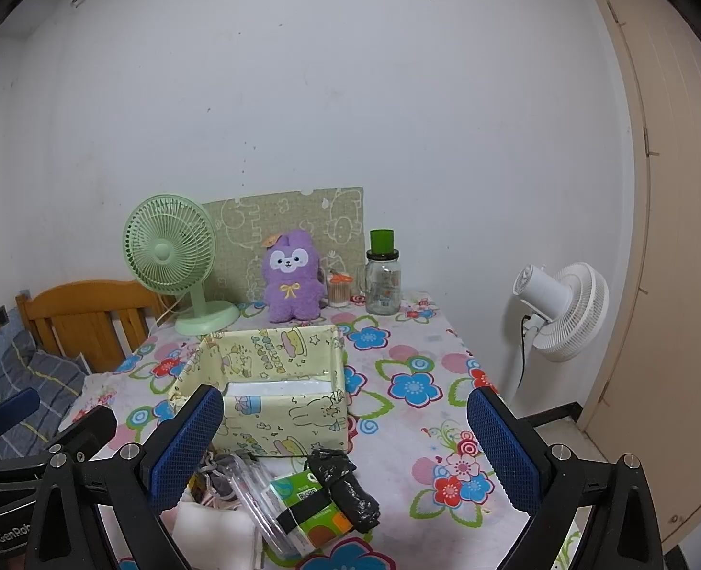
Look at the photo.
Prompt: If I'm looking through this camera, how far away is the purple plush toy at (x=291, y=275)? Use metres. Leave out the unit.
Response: 0.646

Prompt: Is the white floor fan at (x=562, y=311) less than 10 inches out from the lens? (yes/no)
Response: No.

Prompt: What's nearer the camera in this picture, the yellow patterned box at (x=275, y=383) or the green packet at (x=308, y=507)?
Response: green packet

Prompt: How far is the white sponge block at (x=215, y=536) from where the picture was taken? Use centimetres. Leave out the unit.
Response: 16.8

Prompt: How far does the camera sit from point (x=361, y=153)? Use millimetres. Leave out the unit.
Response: 681

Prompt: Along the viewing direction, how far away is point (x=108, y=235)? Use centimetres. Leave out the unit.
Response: 67.4

